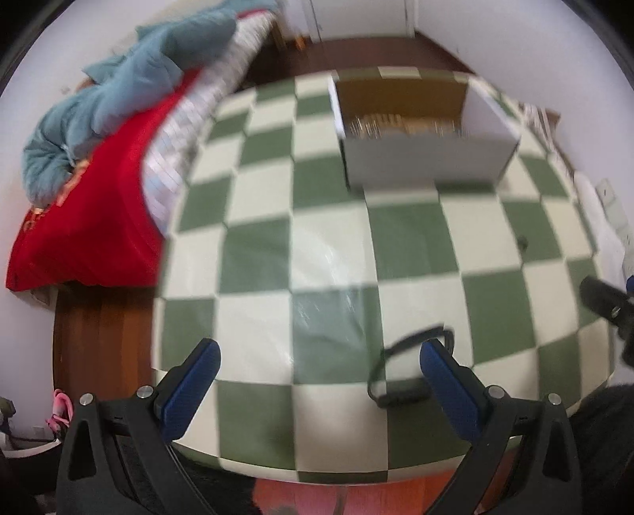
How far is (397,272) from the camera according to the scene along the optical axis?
200mm

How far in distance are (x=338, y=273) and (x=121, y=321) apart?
1048 millimetres

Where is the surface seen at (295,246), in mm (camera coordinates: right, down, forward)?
(-22, -21, 225)

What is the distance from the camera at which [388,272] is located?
0.201 metres

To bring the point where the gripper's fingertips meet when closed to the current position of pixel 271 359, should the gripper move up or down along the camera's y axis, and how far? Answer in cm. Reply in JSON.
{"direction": "down", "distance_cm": 4.1}

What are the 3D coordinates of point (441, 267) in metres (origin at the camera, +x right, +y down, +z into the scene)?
(0.107, -0.001, 0.194)

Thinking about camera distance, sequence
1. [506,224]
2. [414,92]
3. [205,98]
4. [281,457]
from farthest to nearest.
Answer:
[205,98] > [414,92] > [506,224] > [281,457]

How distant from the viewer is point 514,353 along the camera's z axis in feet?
0.505

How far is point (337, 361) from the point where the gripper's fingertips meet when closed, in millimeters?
67

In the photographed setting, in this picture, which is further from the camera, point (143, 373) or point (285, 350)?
point (143, 373)

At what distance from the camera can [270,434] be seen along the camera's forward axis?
16.8 centimetres

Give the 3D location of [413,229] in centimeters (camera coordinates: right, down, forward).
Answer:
(8.7, -3.6, 21.0)

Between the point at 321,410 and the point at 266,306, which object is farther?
the point at 266,306

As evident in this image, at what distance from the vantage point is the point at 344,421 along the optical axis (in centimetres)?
16.5

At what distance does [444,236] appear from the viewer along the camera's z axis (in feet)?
0.666

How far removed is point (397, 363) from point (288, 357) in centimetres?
8.8

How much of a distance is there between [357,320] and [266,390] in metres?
0.097

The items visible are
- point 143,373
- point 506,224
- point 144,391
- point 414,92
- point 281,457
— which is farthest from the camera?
point 143,373

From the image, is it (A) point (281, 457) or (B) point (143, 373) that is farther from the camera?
(B) point (143, 373)

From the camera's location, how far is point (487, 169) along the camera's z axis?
0.628 feet

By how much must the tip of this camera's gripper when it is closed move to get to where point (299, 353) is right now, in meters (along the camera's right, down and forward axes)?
(-0.016, 0.034, 0.060)

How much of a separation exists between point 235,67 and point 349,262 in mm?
715

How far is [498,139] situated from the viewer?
0.151 metres

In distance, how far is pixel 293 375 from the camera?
18.5 centimetres

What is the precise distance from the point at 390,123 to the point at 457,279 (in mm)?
212

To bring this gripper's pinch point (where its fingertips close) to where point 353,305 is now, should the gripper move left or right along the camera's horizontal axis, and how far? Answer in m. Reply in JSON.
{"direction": "right", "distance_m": 0.028}

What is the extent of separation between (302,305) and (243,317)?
0.057 m
